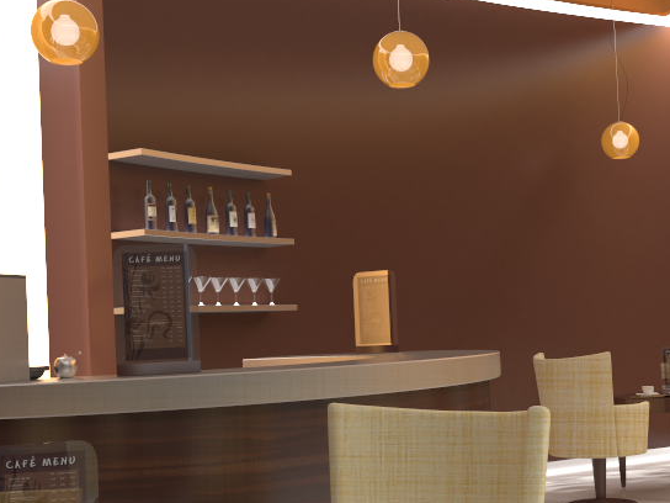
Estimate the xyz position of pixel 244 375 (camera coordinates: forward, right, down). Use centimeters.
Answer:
(334, -27, 38)

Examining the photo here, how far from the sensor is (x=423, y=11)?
838cm

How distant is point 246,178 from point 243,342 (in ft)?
3.48

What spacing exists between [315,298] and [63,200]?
5.82ft

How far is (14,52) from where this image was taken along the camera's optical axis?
6811 millimetres

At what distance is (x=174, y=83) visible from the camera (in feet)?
22.2

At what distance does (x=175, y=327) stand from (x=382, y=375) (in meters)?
0.68

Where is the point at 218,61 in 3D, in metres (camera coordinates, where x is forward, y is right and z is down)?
(7.08, -0.73, -1.20)

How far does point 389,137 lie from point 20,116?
2.62m

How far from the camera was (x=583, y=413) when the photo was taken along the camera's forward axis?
6.74 m

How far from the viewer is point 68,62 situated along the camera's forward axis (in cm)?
525

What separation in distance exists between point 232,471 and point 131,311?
610 millimetres

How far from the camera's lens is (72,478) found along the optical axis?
7.16 ft

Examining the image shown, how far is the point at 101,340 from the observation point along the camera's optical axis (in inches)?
247

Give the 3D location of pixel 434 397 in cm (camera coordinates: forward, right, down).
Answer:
(383, 35, 52)

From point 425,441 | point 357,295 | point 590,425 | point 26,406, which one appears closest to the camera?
point 425,441

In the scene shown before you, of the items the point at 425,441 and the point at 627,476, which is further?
the point at 627,476

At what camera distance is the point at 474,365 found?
4000 millimetres

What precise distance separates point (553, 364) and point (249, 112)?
8.39ft

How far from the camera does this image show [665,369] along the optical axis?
7472 millimetres

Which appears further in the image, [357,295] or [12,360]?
[357,295]

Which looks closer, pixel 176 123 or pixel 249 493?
pixel 249 493

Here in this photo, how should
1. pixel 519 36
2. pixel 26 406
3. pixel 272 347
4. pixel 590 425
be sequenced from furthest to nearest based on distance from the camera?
1. pixel 519 36
2. pixel 272 347
3. pixel 590 425
4. pixel 26 406
